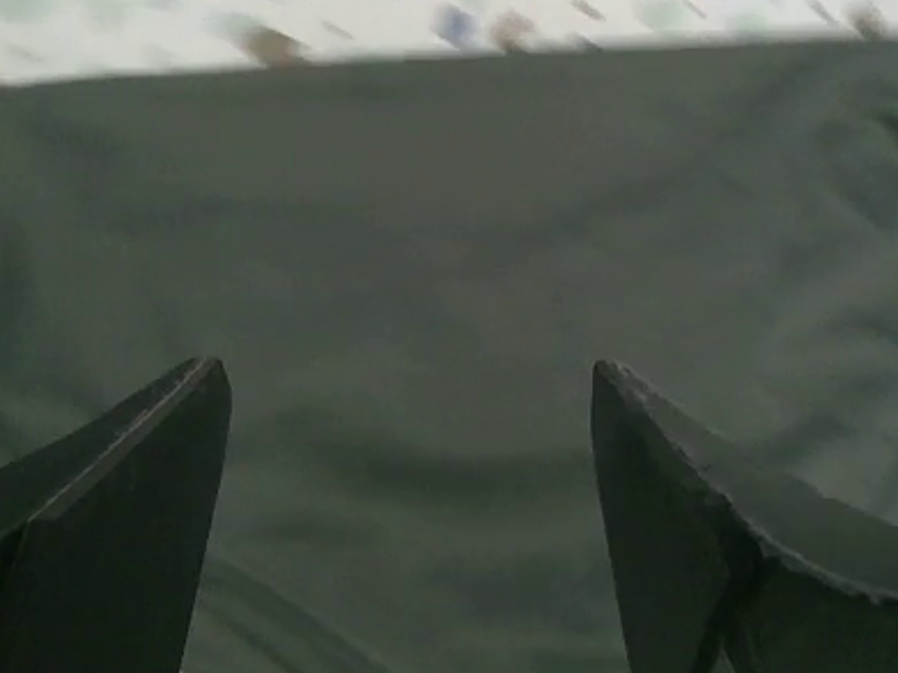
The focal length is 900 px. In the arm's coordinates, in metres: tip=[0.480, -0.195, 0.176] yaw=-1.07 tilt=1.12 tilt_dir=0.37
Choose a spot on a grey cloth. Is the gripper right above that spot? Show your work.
Grey cloth: at (465, 226)
Going straight down, the gripper lands at: (298, 424)
Error right in the image: about 0.056 m
Error up in the image: about 0.072 m
Image right, in the arm's axes = (cos(yaw), sin(yaw)) = (cos(-1.07), sin(-1.07)) = (0.480, -0.877)
Image up, in the arm's axes = (-sin(yaw), cos(yaw)) = (0.877, 0.480)
Move = error right * image right + error up * image up = 0.056 * (0.480, -0.877) + 0.072 * (0.877, 0.480) = (0.090, -0.015) m
New position = tip + move = (0.480, -0.195) + (0.090, -0.015) = (0.570, -0.210) m
Distance to move = sqrt(0.090^2 + (-0.015)^2) = 0.091 m
Lined up (within 0.02 m)? 0.091 >= 0.02, so no
